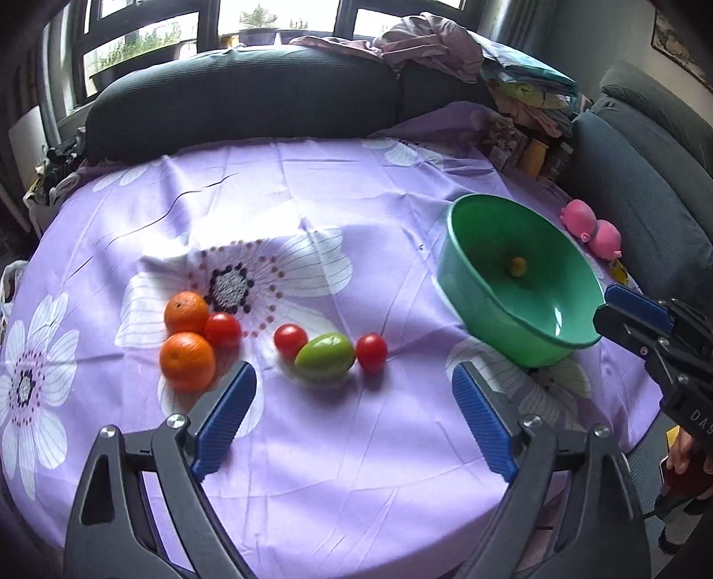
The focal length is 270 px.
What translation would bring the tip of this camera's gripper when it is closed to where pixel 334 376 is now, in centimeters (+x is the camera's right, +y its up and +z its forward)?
(-1.6, -2.8, 6.4)

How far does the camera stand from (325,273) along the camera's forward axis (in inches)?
9.69

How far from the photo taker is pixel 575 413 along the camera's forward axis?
0.19 meters

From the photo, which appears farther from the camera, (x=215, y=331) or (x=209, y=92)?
(x=209, y=92)

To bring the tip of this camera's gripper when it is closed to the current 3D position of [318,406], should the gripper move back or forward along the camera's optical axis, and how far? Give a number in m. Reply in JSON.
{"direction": "forward", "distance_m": 0.059}

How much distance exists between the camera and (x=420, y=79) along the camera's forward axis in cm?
48.7

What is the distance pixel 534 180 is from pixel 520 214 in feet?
1.53

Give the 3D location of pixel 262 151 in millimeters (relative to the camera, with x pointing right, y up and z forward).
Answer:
(-167, 247, 415)

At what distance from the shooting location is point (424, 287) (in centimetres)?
23.3

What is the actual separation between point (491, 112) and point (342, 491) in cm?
74.4

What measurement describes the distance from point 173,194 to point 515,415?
0.42 metres

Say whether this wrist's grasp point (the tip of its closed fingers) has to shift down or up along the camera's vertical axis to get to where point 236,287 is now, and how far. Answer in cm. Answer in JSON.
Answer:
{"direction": "up", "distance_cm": 3.8}

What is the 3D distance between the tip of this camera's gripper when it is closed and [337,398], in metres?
0.08

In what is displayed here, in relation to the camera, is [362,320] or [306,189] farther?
[306,189]

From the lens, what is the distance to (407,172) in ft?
1.39

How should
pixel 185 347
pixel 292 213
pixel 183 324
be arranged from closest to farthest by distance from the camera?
pixel 185 347 → pixel 183 324 → pixel 292 213

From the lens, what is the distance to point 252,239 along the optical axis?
24.6 cm

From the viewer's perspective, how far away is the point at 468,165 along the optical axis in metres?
0.46

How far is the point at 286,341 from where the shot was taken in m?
0.20

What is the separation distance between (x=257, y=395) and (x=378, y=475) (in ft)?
0.35

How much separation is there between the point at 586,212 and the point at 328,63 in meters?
0.64

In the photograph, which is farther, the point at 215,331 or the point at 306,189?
the point at 306,189

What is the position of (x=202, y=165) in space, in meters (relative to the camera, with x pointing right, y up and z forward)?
(-0.262, 0.213, 0.371)

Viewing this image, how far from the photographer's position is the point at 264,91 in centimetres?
41.4

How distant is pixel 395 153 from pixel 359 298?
0.35 meters

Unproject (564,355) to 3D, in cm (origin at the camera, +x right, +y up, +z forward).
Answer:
(17.6, -5.5, 17.8)

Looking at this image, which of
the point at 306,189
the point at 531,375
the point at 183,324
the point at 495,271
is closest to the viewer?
the point at 183,324
